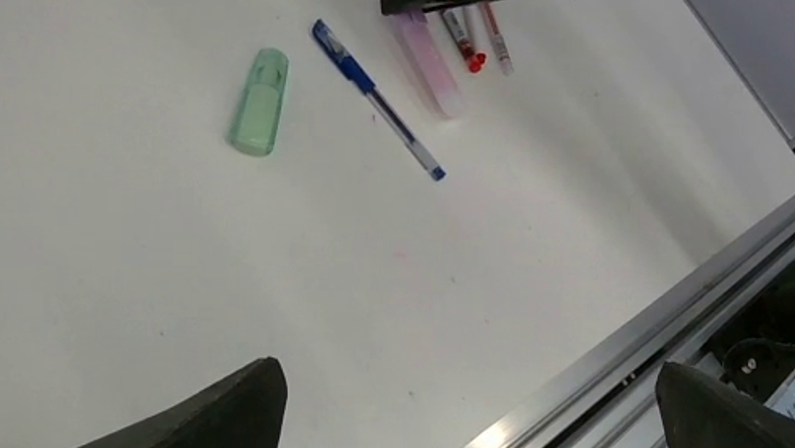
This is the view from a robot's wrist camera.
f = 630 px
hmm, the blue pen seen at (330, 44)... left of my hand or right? Left
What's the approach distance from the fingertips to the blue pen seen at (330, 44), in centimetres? 35.8 cm
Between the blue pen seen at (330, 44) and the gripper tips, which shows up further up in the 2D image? The blue pen seen at (330, 44)
